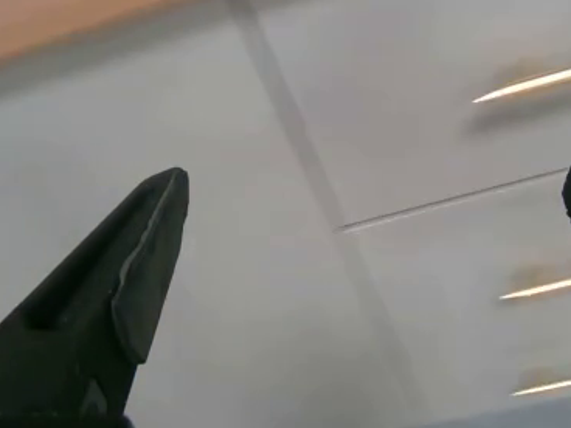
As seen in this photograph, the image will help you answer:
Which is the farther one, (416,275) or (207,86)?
(416,275)

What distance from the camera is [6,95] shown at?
1.070ft

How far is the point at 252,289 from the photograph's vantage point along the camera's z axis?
1.592 feet

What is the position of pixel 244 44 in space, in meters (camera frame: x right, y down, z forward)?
(-0.024, -0.103, 0.306)

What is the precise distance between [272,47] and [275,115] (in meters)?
0.052

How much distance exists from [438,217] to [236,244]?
17.3 cm

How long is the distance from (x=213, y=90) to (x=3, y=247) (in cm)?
23.3

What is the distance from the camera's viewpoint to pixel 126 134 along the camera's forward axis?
1.159 feet

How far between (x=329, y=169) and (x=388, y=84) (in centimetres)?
8.3

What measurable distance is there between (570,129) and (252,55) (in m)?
0.238

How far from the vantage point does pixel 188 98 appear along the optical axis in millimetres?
333

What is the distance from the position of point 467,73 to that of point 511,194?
5.16 inches

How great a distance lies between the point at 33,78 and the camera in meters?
0.317

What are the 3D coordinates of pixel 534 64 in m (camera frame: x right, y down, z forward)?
(0.166, -0.100, 0.316)

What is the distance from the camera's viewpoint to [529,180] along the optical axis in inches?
15.43

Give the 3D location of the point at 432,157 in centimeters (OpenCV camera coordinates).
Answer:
(11.2, -4.3, 37.3)

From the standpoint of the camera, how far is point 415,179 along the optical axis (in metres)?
0.389

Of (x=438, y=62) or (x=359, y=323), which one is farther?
(x=359, y=323)

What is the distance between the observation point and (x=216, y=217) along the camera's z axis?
1.365ft

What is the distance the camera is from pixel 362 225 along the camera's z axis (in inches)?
16.82

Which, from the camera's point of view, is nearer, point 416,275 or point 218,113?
point 218,113
